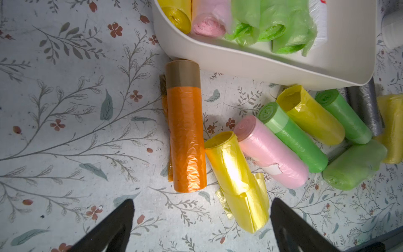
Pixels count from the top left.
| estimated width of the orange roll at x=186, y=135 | 4 cm |
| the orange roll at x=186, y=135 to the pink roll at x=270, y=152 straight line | 12 cm |
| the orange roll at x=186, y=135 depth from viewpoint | 16 cm |
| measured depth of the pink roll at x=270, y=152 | 20 cm |
